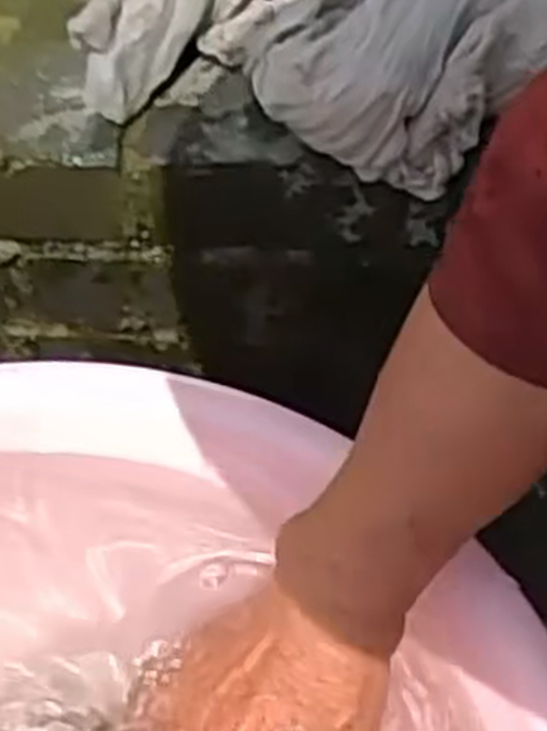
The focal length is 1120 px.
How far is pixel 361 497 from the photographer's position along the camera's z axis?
386mm

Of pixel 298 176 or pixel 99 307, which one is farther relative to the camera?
pixel 99 307

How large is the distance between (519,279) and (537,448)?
60 millimetres

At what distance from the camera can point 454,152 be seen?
50.1 cm

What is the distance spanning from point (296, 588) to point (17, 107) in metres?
0.28

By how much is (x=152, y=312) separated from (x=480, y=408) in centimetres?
27.4

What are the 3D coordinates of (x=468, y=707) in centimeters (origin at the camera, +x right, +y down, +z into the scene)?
(8.2, 14.4, 46.2)

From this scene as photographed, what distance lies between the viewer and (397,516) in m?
0.38

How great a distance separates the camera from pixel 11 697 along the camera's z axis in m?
0.46

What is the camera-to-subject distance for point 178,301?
1.945ft

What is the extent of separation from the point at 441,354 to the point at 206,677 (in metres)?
0.17

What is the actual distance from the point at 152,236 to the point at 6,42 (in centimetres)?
12.3

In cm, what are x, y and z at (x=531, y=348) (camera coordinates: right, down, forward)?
(7.8, -0.4, 34.7)

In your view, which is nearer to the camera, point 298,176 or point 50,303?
point 298,176

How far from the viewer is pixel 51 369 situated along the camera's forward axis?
50.5cm

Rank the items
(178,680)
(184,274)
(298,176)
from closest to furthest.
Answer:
1. (178,680)
2. (298,176)
3. (184,274)

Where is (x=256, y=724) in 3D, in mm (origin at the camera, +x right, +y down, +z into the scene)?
(-6, 135, 411)

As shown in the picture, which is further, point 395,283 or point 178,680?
point 395,283

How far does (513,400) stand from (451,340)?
0.03 m

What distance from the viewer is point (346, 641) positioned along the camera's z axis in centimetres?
39.7

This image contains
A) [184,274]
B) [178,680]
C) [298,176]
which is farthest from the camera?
[184,274]

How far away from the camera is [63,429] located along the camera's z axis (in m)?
0.51

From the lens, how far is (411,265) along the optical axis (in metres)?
0.56
